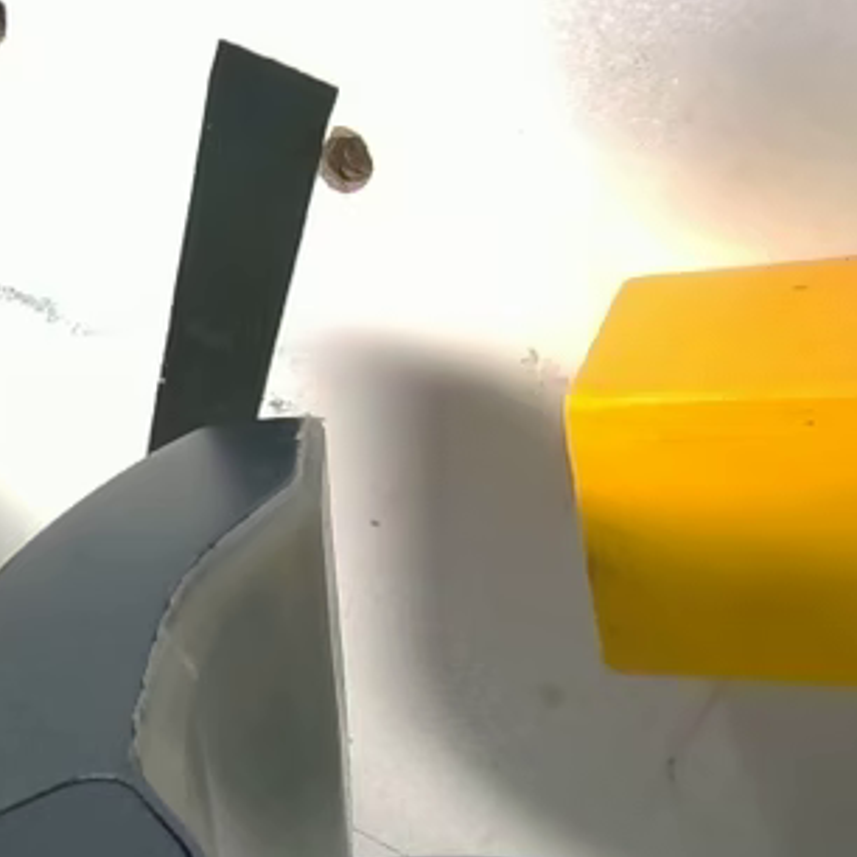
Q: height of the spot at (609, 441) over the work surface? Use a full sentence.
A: Measured up from the work surface, the spot at (609, 441) is at 40 mm.
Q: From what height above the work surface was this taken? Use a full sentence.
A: The camera is 153 mm above the work surface.
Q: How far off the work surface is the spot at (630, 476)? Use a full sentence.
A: Relative to the work surface, the height of the spot at (630, 476) is 40 mm.
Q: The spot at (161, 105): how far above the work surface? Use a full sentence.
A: Relative to the work surface, the height of the spot at (161, 105) is 0 mm.
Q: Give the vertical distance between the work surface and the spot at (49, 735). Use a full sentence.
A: Relative to the work surface, the height of the spot at (49, 735) is 108 mm.
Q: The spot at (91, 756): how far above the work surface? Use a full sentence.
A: Relative to the work surface, the height of the spot at (91, 756) is 109 mm.
